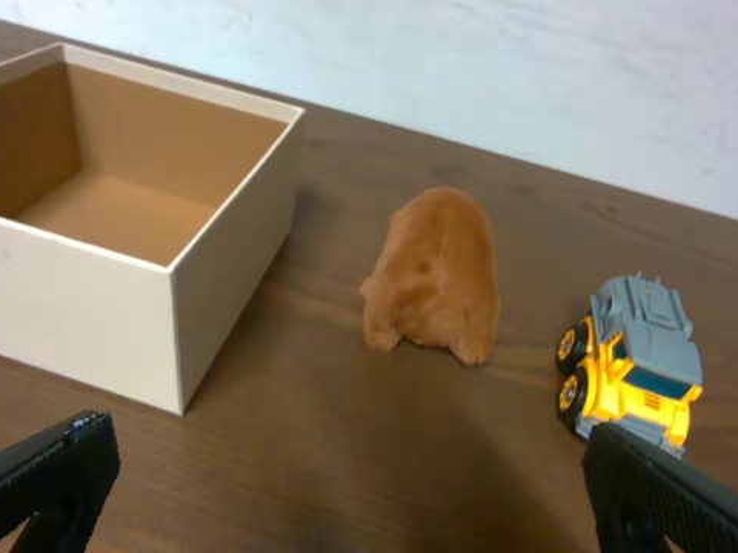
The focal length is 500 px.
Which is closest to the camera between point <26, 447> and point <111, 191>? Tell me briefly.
Going with point <26, 447>.
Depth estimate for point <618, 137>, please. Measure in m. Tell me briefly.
0.567 m or so.
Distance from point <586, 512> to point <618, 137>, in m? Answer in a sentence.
My estimate is 0.441 m.
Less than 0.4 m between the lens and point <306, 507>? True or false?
True.
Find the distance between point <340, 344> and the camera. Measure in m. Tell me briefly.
Roughly 0.321 m.
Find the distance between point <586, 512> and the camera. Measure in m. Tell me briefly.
0.269 m from the camera.
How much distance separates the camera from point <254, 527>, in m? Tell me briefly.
About 0.226 m from the camera.
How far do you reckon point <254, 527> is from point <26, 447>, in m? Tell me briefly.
About 0.176 m apart.
